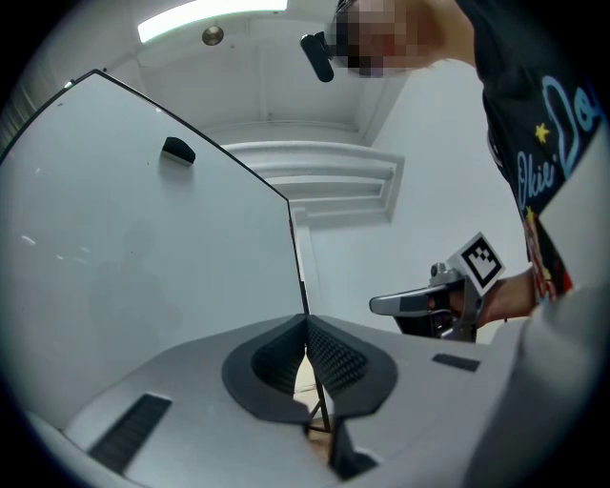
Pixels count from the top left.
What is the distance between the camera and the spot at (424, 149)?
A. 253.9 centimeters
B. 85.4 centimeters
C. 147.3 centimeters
B
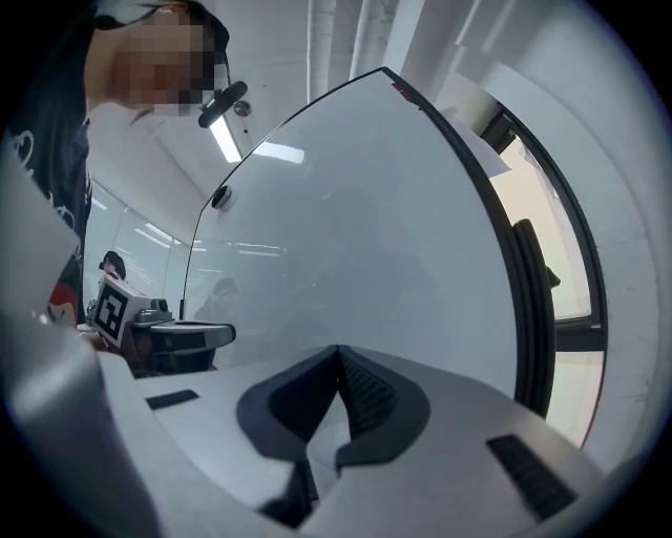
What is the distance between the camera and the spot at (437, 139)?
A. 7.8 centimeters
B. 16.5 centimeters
B
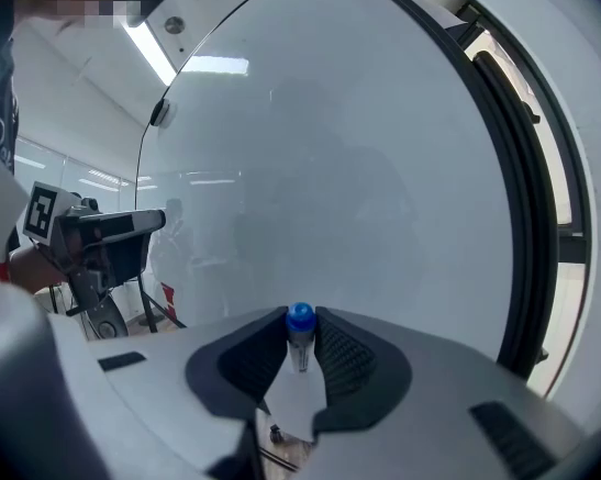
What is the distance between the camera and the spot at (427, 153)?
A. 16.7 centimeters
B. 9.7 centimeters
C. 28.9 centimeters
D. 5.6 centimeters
B
